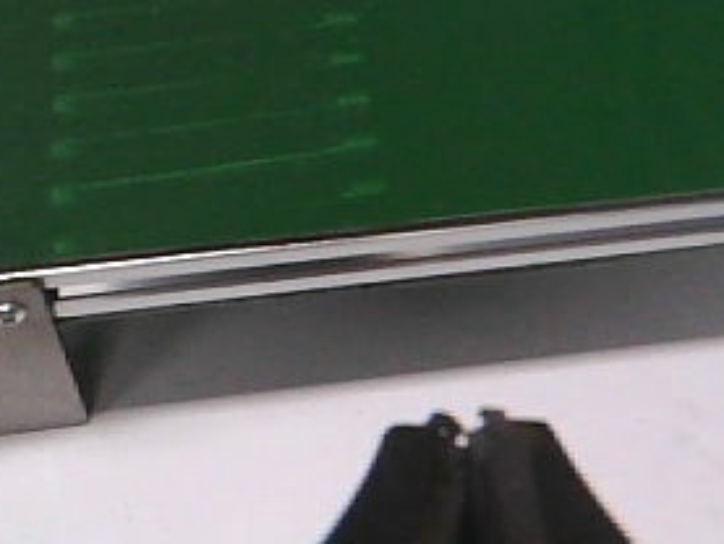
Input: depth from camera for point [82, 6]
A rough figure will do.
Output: Looks like 0.36m.
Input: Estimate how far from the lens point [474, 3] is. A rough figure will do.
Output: I'd say 0.36m.
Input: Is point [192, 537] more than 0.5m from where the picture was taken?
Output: No.
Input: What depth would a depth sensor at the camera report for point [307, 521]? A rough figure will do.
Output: About 0.35m.
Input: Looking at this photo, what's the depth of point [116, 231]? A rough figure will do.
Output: Estimated at 0.32m.
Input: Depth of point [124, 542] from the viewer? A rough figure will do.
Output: Looks like 0.35m.
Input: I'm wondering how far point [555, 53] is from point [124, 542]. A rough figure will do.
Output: approx 0.17m
